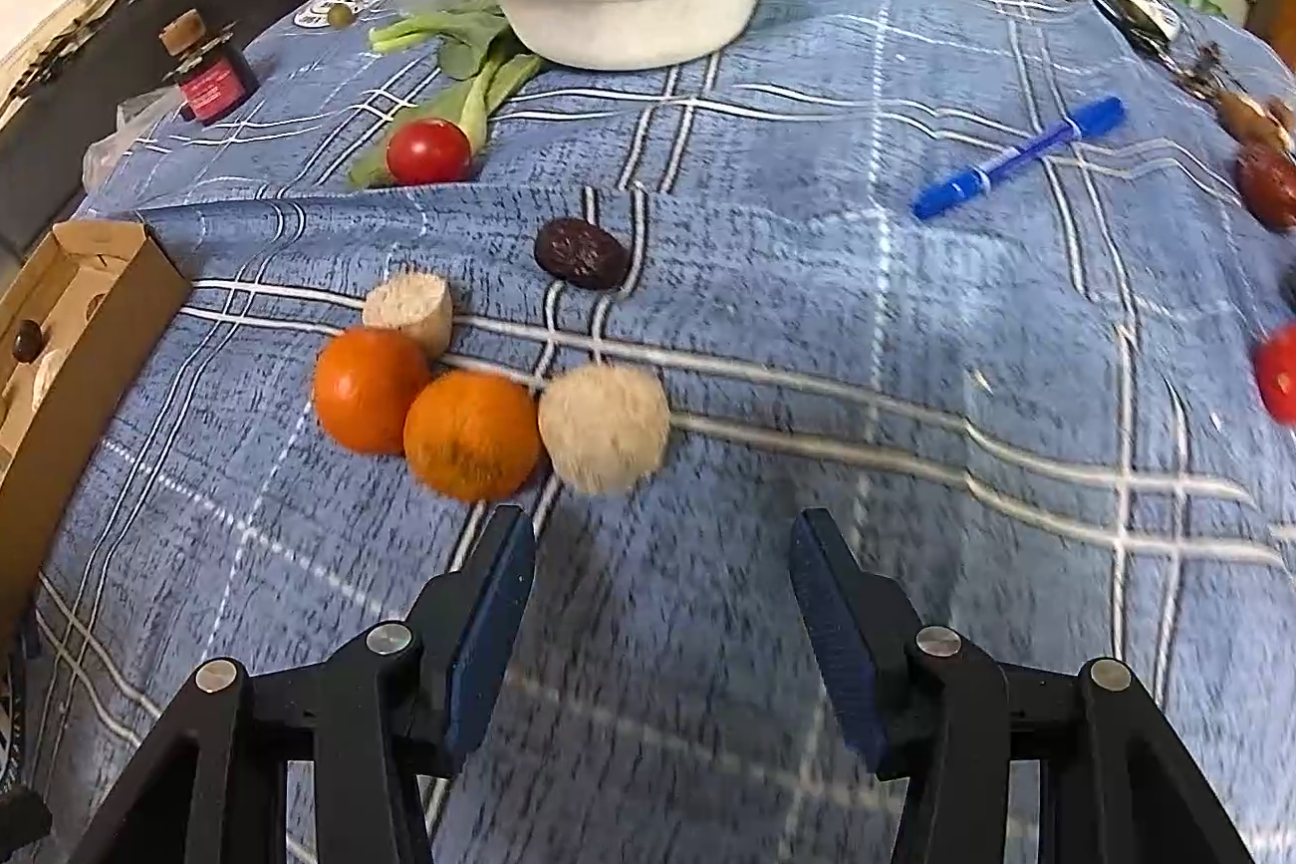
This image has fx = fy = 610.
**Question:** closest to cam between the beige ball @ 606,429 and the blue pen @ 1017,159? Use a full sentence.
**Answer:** The beige ball @ 606,429 and the blue pen @ 1017,159 differ in depth, and the closer of them is the beige ball.

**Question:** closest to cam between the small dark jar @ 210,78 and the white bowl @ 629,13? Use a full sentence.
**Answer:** The small dark jar @ 210,78 and the white bowl @ 629,13 differ in depth, and the closer of them is the white bowl.

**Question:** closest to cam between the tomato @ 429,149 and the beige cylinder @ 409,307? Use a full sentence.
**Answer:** The tomato @ 429,149 and the beige cylinder @ 409,307 differ in depth, and the closer of them is the beige cylinder.

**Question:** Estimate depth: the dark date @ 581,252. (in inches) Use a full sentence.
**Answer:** From the viewpoint of this photo, the dark date @ 581,252 is 6.7in away.

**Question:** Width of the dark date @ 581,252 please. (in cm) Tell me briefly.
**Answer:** The width across the dark date @ 581,252 works out to 1.9cm.

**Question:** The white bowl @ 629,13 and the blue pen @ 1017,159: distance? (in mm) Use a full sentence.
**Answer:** The estimated distance from the blue pen @ 1017,159 to the white bowl @ 629,13 is 155mm.

